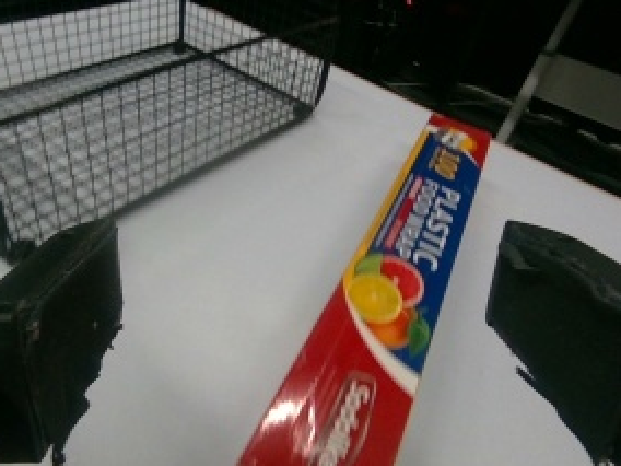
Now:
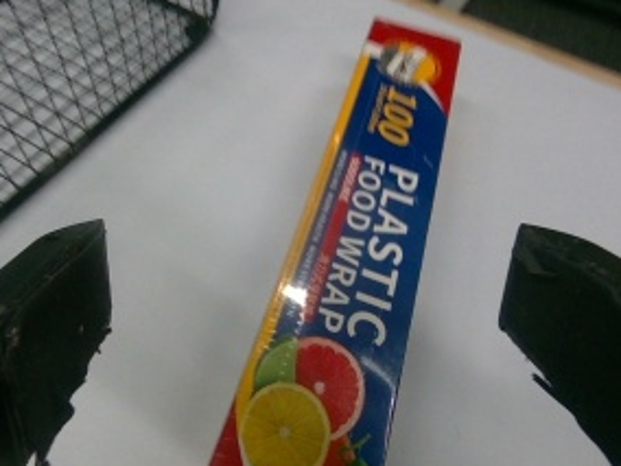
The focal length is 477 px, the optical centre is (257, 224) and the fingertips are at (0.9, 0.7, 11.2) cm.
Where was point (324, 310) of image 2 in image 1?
[398, 246]
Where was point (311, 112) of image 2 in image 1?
[379, 170]
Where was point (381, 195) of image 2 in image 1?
[436, 200]
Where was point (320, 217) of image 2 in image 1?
[395, 203]
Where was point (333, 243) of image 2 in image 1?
[405, 216]
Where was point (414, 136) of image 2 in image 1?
[458, 176]
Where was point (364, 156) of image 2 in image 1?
[425, 178]
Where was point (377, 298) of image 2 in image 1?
[432, 248]
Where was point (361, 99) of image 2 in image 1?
[424, 151]
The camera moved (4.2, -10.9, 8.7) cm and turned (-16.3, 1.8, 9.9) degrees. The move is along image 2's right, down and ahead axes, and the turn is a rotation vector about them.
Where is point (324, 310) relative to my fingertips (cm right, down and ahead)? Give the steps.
Same point in image 1: (398, 246)
Lens distortion: small
Corrected for the turn = (398, 246) rotated by (16.3, -1.8, -9.9) degrees = (376, 85)
Disparity in y = 85 - 310 = -225 px
Pixels from centre = 85 - 224 = -139 px
Depth = (focal length * move down - pixels from centre * move ahead) / disparity = (477 * (-10.9) - (-139) * 8.7) / (-225) = (-5199.3 - (-1209.3)) / (-225) = -3990 / (-225) = 17.7 cm
Right of the camera = (x - centre x) * depth / focal length = (324 - 257) * 17.7 / 477 = 2.5 cm
Down from the camera = (y - centre y) * depth / focal length = (310 - 224) * 17.7 / 477 = 3.2 cm
Offset = (right, down, depth) - fingertips = (2.5, 3.2, 17.7) - (0.9, 0.7, 11.2) = (1.6, 2.5, 6.5) cm
Is that point where the fingertips would close? no
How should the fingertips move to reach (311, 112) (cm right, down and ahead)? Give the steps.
Same point in image 1: (379, 170)
Lens distortion: small
Corrected for the turn = (379, 170) rotated by (16.3, -1.8, -9.9) degrees = (348, 4)
Disparity in y = 4 - 112 = -108 px
Pixels from centre = 4 - 224 = -220 px
Depth = (focal length * move down - pixels from centre * move ahead) / disparity = (477 * (-10.9) - (-220) * 8.7) / (-108) = (-5199.3 - (-1914)) / (-108) = -3285.3 / (-108) = 30.4 cm
Right of the camera = (x - centre x) * depth / focal length = (311 - 257) * 30.4 / 477 = 3.4 cm
Down from the camera = (y - centre y) * depth / focal length = (112 - 224) * 30.4 / 477 = -7.1 cm
Offset = (right, down, depth) - fingertips = (3.4, -7.1, 30.4) - (0.9, 0.7, 11.2) = (2.5, -7.8, 19.2) cm
Is that point where the fingertips would close? no
